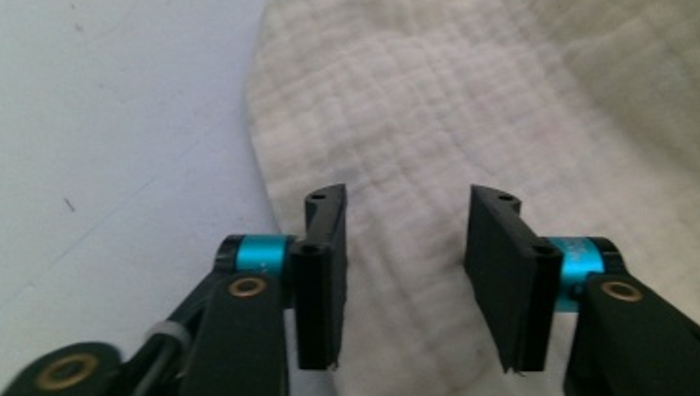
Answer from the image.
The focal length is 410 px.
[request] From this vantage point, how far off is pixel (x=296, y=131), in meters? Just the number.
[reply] 0.131
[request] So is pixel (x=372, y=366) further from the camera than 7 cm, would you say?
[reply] Yes
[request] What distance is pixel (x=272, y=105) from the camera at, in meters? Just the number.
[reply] 0.136
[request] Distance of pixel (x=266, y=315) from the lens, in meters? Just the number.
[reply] 0.063
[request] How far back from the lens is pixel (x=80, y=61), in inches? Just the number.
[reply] 5.9
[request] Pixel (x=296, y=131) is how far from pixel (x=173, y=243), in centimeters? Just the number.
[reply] 4.9
